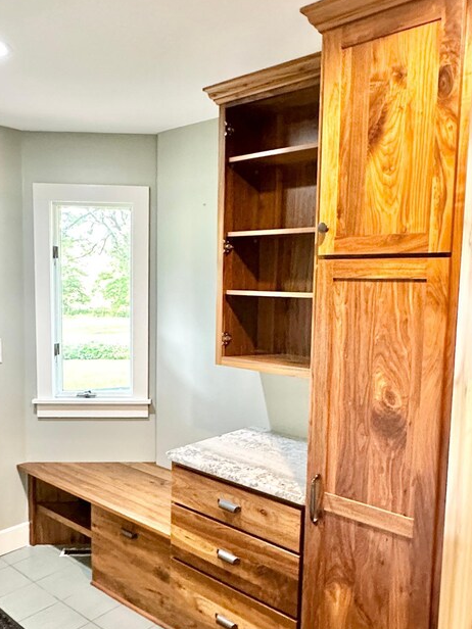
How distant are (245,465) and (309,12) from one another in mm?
1543

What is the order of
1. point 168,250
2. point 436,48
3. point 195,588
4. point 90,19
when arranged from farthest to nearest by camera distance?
point 168,250 > point 195,588 > point 90,19 > point 436,48

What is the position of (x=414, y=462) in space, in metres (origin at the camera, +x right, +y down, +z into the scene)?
(0.50, 0.41, 1.47)

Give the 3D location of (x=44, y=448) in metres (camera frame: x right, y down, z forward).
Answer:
(-1.15, 0.81, 3.14)

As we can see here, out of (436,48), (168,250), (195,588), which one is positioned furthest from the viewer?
(168,250)

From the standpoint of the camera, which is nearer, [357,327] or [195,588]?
[357,327]

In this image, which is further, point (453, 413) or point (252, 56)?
point (252, 56)

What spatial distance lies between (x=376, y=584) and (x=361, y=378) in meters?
0.62

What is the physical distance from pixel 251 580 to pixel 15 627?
4.09 feet

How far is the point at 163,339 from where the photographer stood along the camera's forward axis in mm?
3038

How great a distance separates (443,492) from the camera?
4.68 feet

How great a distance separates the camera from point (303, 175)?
2357 millimetres

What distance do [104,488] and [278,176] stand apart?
5.88 ft

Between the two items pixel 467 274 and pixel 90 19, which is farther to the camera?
pixel 90 19

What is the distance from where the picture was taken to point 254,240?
7.93ft

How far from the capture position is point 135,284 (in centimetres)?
307

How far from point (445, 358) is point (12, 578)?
2.56m

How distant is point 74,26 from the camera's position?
5.85 feet

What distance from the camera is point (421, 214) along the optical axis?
1.45 meters

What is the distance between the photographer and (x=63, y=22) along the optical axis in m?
1.76

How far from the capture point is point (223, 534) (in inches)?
78.3

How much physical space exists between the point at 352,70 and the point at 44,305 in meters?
2.21

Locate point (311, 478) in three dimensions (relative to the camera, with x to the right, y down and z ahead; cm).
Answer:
(24, 53, 169)
